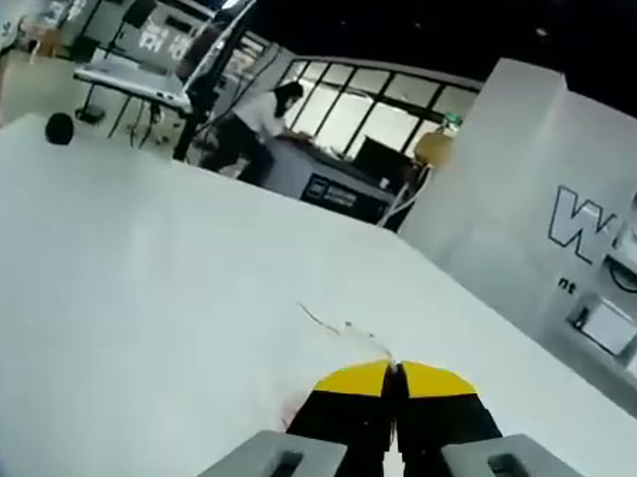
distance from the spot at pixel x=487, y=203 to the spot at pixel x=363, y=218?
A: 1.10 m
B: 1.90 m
A
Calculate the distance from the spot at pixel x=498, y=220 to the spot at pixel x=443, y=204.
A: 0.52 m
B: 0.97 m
A
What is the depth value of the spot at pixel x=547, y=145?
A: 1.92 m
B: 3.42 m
A
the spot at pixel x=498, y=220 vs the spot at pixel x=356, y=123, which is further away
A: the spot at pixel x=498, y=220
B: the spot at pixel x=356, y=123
B
